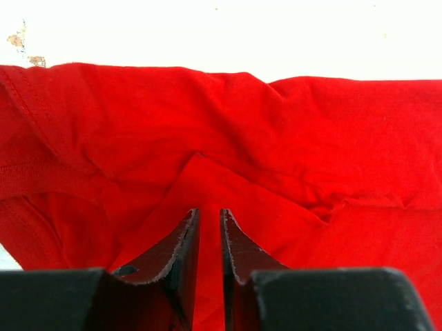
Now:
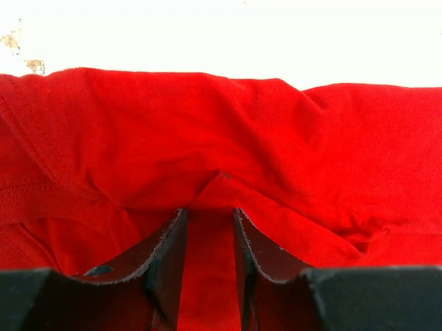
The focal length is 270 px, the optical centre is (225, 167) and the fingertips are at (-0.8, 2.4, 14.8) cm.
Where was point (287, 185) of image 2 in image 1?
[257, 163]
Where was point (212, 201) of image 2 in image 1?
[192, 177]
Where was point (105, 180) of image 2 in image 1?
[98, 157]
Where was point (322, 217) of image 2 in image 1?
[289, 192]
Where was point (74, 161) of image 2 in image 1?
[73, 140]
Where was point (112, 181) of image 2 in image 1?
[105, 158]
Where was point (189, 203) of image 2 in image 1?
[172, 179]
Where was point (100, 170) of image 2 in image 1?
[94, 147]
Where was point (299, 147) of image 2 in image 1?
[266, 131]
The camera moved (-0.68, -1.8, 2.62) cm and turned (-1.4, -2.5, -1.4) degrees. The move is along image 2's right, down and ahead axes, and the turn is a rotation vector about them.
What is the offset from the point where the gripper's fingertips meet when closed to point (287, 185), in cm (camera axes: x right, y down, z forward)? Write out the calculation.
In image 1: (257, 163)
Lens distortion: small
Corrected for the turn = (257, 163) rotated by (1.4, 2.5, 1.4) degrees = (269, 157)
Parallax in y = 157 - 185 = -28 px
Pixels from centre = 157 - 167 = -10 px
Depth = (focal length × move down - pixels from centre × move ahead) / parallax = (270 × (-1.8) - (-10) × 2.62) / (-28) = (-486 - (-26.2)) / (-28) = -459.8 / (-28) = 16.4 cm
Right of the camera = (x - centre x) × depth / focal length = (287 - 225) × 16.4 / 270 = 3.8 cm
Down from the camera = (y - centre y) × depth / focal length = (185 - 167) × 16.4 / 270 = 1.1 cm
From the fingertips = (right, down, depth) - fingertips = (3.8, 1.1, 16.4) - (-0.8, 2.4, 14.8) = (4.6, -1.3, 1.6) cm
Between the fingers? no
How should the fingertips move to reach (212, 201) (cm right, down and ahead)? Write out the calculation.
In image 1: (192, 177)
Lens distortion: small
Corrected for the turn = (192, 177) rotated by (1.4, 2.5, 1.4) degrees = (204, 170)
Parallax in y = 170 - 201 = -31 px
Pixels from centre = 170 - 167 = 3 px
Depth = (focal length × move down - pixels from centre × move ahead) / parallax = (270 × (-1.8) - 3 × 2.62) / (-31) = (-486 - 7.86) / (-31) = -493.86 / (-31) = 15.9 cm
Right of the camera = (x - centre x) × depth / focal length = (212 - 225) × 15.9 / 270 = -0.8 cm
Down from the camera = (y - centre y) × depth / focal length = (201 - 167) × 15.9 / 270 = 2.0 cm
From the fingertips = (right, down, depth) - fingertips = (-0.8, 2.0, 15.9) - (-0.8, 2.4, 14.8) = (0.0, -0.4, 1.1) cm
Between the fingers? maybe
